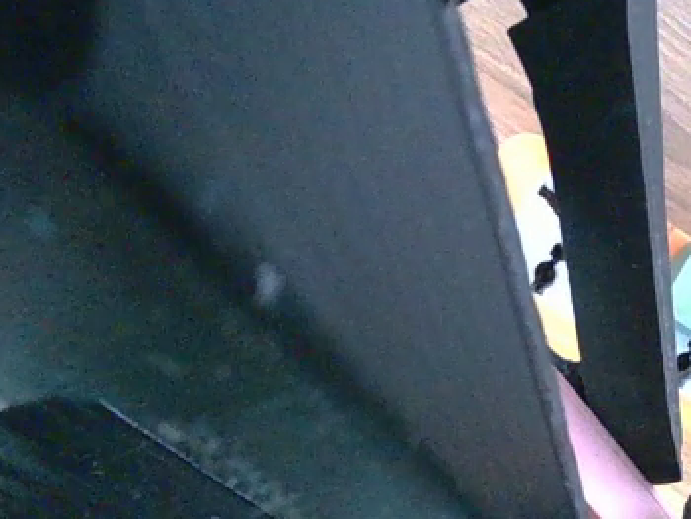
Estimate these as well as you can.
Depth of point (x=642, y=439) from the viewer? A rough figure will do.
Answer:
Around 9cm.
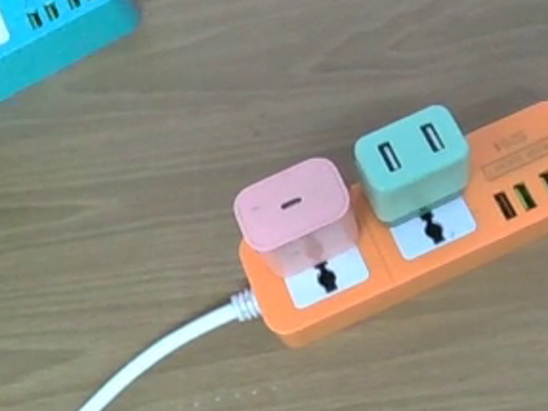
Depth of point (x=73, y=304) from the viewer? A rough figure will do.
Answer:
Around 37cm.
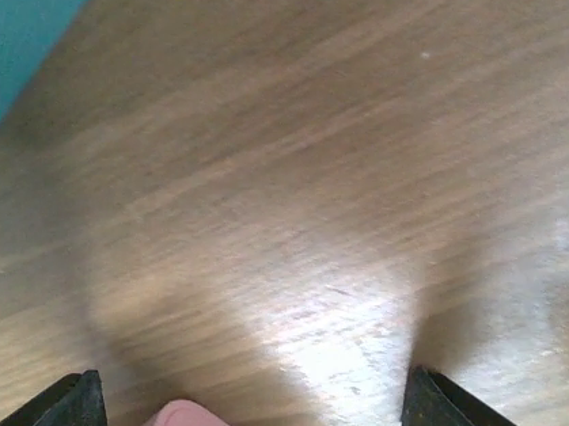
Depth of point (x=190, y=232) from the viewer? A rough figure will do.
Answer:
Around 8cm.
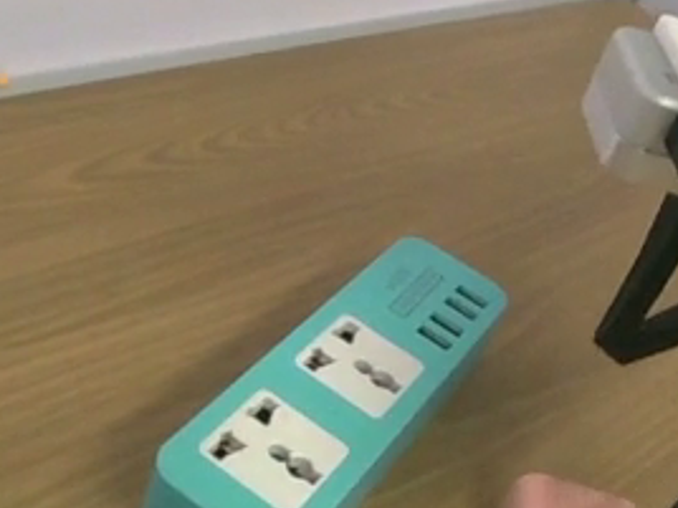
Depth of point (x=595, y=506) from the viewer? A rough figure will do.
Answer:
Around 31cm.
